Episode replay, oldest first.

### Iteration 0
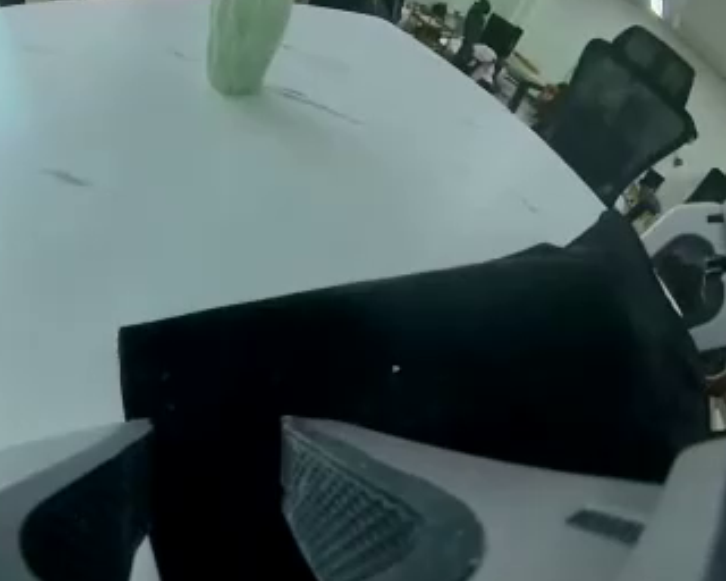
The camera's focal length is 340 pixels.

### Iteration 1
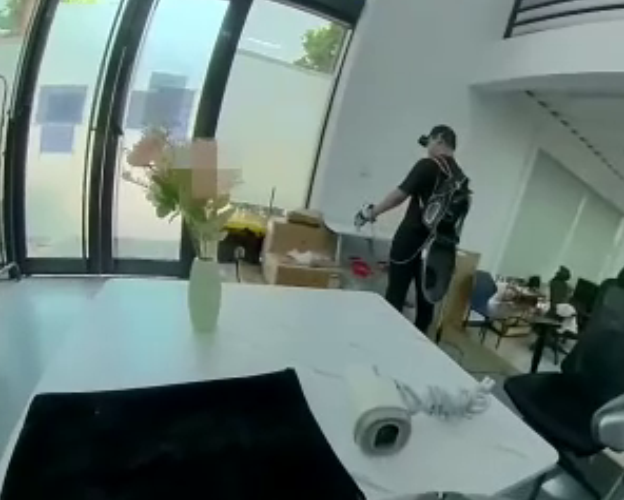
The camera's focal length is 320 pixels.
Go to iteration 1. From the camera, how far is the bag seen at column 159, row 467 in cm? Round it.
Close to 27 cm.
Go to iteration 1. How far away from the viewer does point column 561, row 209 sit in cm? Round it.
Around 364 cm.
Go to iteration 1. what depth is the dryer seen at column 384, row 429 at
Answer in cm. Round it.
Roughly 32 cm.
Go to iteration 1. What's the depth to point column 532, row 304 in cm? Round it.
370 cm from the camera.
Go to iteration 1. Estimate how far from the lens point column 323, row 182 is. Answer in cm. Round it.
Roughly 293 cm.
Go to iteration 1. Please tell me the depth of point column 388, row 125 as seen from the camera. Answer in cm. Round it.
290 cm or so.
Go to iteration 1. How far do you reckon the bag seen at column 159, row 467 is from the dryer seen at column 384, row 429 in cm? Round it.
Looks like 24 cm.
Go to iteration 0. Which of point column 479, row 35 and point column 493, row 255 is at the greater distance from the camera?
The more distant is point column 479, row 35.
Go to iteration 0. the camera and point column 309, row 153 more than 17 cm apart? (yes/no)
Yes.
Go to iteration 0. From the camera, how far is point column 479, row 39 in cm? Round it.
It's about 326 cm away.
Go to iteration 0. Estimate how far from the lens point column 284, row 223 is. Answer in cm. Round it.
Approximately 18 cm.
